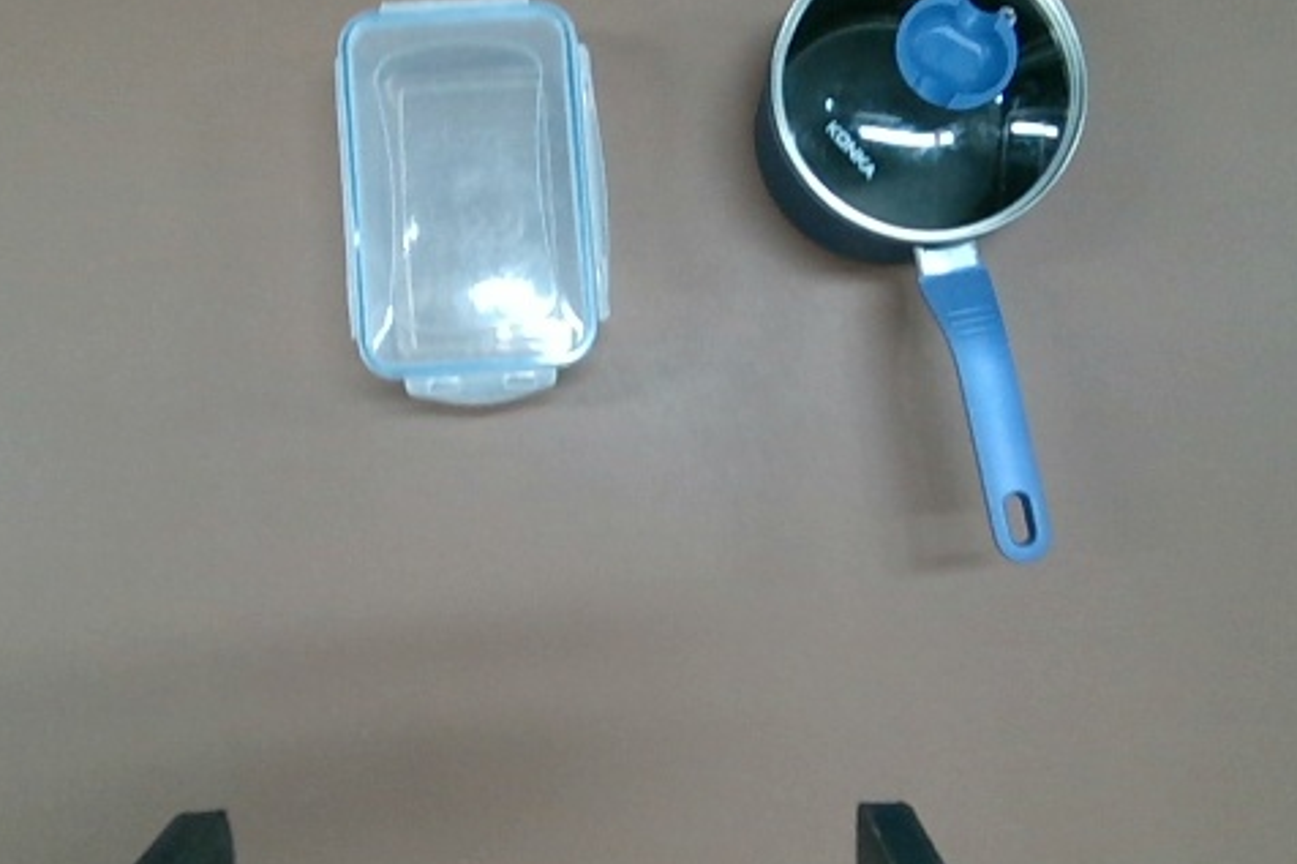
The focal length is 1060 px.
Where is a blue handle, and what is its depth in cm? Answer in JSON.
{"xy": [930, 88], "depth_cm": 53.4}
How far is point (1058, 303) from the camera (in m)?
0.65
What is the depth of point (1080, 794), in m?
0.64
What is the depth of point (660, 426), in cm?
63.9
